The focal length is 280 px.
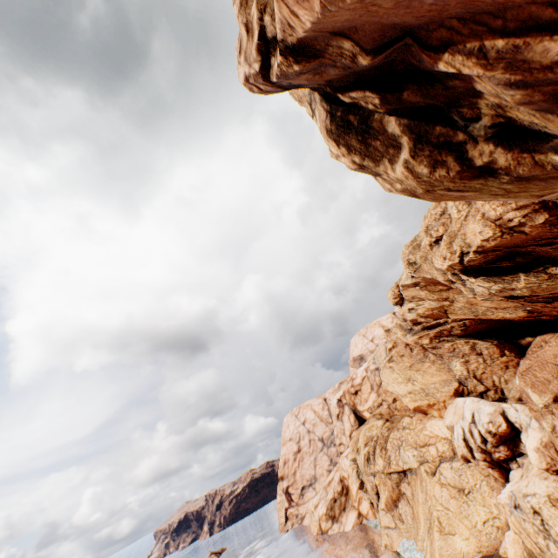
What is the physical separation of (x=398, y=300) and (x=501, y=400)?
1894 centimetres

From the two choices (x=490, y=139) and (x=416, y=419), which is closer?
(x=490, y=139)

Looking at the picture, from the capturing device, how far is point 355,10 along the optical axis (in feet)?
12.0

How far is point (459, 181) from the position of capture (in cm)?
676

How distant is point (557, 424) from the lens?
24.9 m

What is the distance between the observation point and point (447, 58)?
4.44 meters

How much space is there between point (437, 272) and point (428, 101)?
2818 centimetres

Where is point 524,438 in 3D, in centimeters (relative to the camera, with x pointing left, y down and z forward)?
(-2628, 1704, 2988)

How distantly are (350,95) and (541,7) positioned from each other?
4.08m

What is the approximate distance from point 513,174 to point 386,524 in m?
58.2

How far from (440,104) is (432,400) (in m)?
51.5

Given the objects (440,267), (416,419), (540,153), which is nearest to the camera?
(540,153)

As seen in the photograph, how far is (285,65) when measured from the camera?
244 inches

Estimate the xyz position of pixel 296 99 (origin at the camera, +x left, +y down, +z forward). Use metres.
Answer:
(-1.60, -16.03, 24.97)

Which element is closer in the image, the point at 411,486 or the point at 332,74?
the point at 332,74

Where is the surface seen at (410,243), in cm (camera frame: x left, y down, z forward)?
(-1667, -449, 3544)

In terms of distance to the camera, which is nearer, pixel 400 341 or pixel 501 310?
pixel 501 310

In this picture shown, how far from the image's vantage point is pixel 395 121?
7.24 meters

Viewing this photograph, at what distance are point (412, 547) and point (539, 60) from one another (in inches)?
2222

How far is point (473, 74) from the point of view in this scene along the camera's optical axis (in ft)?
14.1

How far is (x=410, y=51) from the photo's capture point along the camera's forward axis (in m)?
4.91

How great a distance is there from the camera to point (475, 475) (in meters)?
37.8

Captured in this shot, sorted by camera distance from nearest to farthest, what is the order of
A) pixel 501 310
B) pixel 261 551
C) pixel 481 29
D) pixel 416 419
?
pixel 481 29, pixel 501 310, pixel 416 419, pixel 261 551
